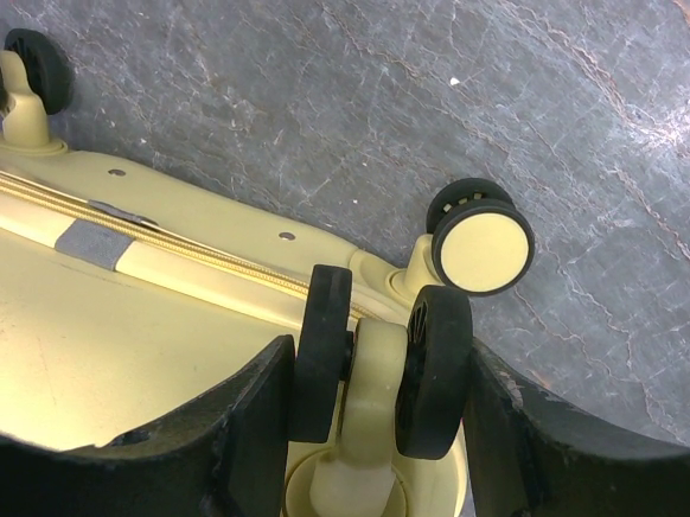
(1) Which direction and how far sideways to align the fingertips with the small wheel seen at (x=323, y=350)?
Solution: Left by 15 mm.
